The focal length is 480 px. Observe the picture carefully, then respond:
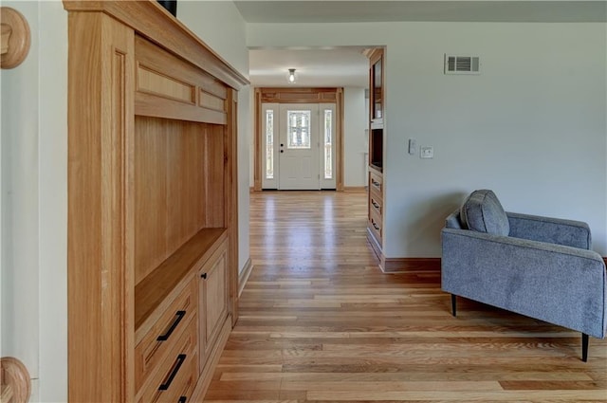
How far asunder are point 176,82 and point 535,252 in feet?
7.35

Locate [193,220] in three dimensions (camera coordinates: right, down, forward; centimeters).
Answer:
(-61, 11, 269)

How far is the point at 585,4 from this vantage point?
144 inches

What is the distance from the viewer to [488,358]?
2.74 metres

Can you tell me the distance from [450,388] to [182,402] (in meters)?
1.31

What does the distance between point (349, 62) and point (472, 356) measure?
5.12 meters

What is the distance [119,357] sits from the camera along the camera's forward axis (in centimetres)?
121

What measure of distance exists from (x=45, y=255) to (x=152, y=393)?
0.73 meters

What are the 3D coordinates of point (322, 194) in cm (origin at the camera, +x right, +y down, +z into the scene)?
(42, -14, 1036)

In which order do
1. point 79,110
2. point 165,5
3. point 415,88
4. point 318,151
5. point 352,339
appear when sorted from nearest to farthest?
point 79,110
point 165,5
point 352,339
point 415,88
point 318,151

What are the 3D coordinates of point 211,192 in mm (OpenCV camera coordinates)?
(-550, -56, 2869)

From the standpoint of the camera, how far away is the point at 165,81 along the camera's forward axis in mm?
1621

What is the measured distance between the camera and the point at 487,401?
7.52 feet

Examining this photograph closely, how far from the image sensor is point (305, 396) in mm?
2346

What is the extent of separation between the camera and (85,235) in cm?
110

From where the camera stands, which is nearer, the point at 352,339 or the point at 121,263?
the point at 121,263

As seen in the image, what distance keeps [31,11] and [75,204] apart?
406mm

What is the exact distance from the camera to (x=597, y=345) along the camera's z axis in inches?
115

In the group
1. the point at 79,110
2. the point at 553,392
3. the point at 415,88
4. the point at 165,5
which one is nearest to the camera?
the point at 79,110

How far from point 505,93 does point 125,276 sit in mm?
4008

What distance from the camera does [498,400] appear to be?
7.55 ft

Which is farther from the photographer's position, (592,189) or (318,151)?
(318,151)

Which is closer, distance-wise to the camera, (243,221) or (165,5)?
(165,5)
